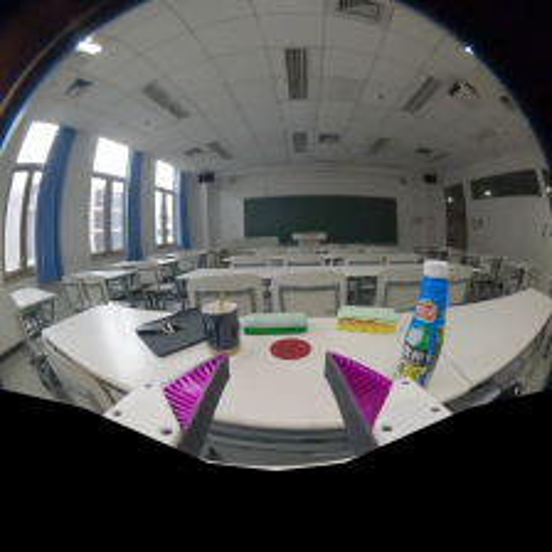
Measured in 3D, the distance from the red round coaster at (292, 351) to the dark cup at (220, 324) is 15.7 centimetres.
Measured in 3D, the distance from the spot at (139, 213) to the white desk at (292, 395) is 466.0 centimetres.
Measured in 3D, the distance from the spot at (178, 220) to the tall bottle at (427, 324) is 610.6 centimetres.
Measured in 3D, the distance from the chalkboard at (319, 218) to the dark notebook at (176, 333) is 582.4 centimetres.
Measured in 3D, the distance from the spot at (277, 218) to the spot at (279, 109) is 355.0 centimetres.
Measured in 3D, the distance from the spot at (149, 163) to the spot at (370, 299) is 505.4 centimetres.
